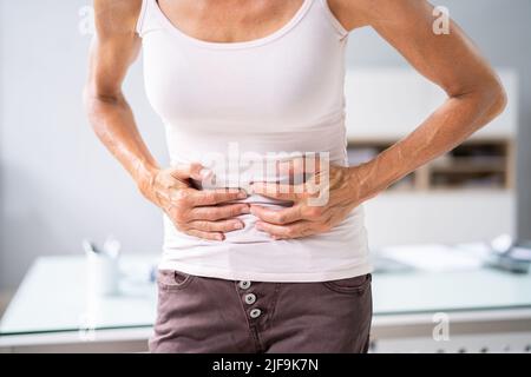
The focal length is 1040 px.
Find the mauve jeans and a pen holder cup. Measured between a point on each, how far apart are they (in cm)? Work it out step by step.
Mauve jeans: at (260, 315), depth ≈ 162.4 cm
Pen holder cup: at (103, 275), depth ≈ 241.2 cm
Offset across the image ≈ 37.0 cm
Depth offset = 241.2 - 162.4 = 78.8 cm
Total distance = √(offset across the image² + depth offset²) = √(37.0² + 78.8²) = 87.1 cm
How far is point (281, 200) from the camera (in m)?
1.664
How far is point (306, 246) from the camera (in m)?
1.652
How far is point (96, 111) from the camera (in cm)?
188.4
